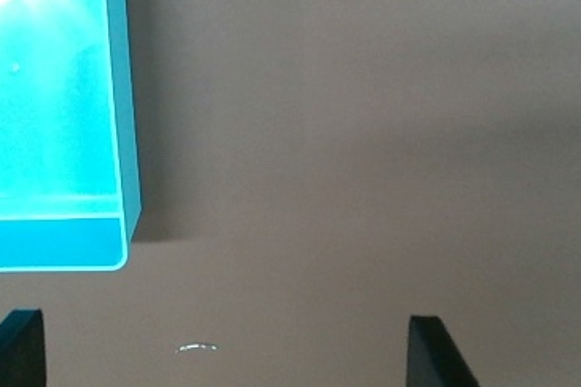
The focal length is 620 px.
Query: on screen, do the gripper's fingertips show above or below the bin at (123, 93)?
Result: below
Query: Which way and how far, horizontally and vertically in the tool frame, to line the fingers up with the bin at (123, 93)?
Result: left by 5 inches; up by 2 inches
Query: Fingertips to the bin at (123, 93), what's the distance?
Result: 16 inches
